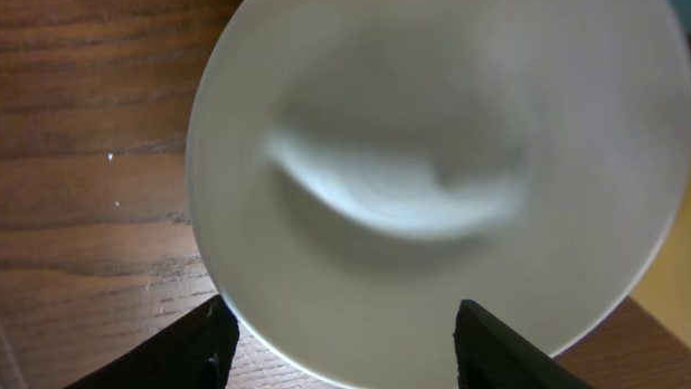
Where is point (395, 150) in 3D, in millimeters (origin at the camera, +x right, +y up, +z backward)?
(17, 15, -125)

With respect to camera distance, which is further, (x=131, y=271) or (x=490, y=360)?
(x=131, y=271)

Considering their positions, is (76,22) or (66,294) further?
(66,294)

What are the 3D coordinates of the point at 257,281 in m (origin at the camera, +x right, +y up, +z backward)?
(-0.025, -0.025, -0.105)

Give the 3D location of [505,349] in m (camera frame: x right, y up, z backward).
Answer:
(0.030, -0.029, -0.067)

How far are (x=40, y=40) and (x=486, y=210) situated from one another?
15.6 centimetres

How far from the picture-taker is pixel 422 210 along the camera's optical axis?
0.431 ft

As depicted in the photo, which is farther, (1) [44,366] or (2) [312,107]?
(1) [44,366]

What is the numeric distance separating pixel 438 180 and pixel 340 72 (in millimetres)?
50

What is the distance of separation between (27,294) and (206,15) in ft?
0.396

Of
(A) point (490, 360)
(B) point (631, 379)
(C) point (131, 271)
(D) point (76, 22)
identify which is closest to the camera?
(A) point (490, 360)

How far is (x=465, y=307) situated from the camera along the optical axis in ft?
0.291

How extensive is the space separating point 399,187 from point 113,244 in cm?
10.5

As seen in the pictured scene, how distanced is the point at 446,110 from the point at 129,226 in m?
0.119

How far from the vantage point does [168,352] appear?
0.063 m

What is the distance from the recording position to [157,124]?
4.71 inches

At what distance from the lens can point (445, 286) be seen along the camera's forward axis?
12.9 cm

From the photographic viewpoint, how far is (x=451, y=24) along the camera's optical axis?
11.6cm

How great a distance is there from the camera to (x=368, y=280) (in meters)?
0.127

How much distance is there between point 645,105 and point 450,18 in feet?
0.206

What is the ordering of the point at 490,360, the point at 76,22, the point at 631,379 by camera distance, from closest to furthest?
the point at 490,360 → the point at 76,22 → the point at 631,379

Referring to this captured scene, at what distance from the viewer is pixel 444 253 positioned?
133 mm

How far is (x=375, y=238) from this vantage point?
0.131 meters
